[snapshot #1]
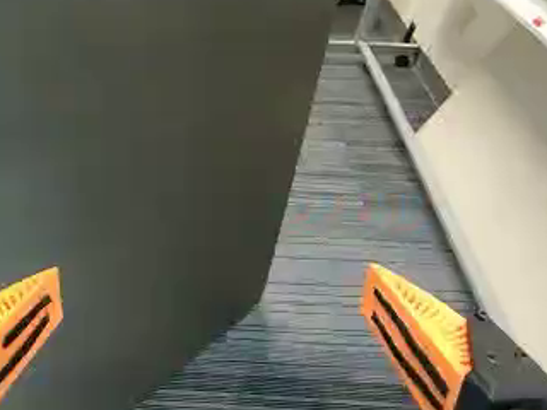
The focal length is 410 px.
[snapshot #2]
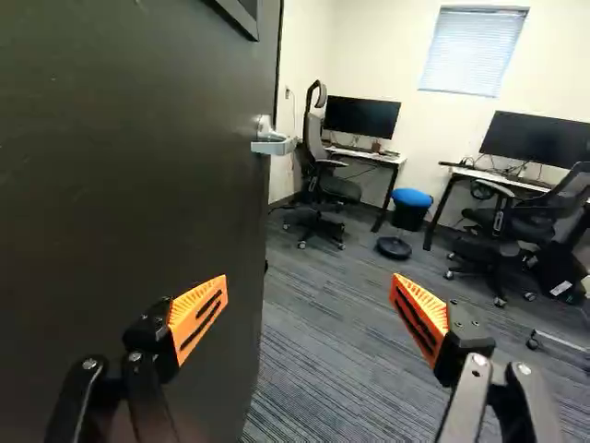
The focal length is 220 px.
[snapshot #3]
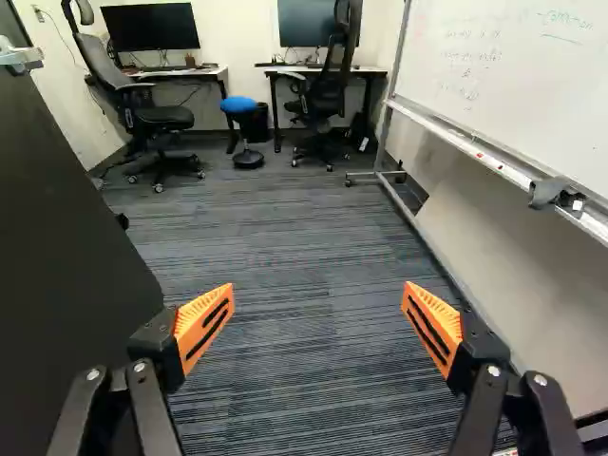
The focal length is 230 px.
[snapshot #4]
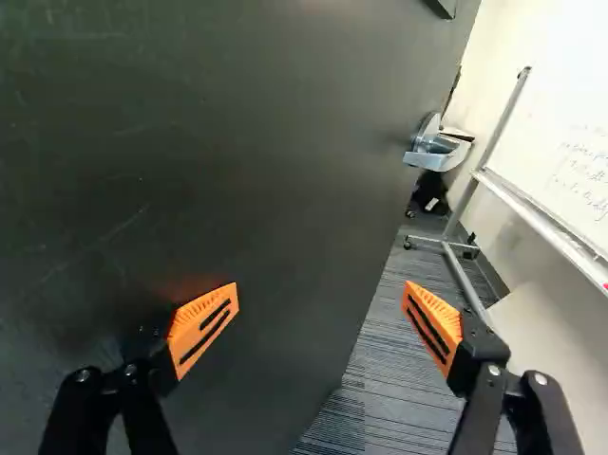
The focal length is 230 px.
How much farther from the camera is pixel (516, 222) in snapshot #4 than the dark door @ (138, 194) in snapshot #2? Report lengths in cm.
123 cm.
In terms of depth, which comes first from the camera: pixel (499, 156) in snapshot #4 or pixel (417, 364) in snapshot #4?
Pixel (417, 364) in snapshot #4.
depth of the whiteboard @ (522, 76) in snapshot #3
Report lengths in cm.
73 cm.
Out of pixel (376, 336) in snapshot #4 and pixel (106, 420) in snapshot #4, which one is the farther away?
Pixel (376, 336) in snapshot #4.
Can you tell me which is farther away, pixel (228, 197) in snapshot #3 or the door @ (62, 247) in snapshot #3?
Pixel (228, 197) in snapshot #3.
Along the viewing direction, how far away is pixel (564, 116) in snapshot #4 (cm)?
92 cm.
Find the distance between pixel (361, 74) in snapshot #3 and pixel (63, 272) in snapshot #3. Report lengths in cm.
267 cm.
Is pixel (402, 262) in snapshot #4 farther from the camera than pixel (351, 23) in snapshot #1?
No.
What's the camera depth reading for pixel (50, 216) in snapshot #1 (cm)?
39 cm.
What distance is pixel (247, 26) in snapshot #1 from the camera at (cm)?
45 cm.
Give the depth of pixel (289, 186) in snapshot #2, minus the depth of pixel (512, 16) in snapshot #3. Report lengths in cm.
210 cm.
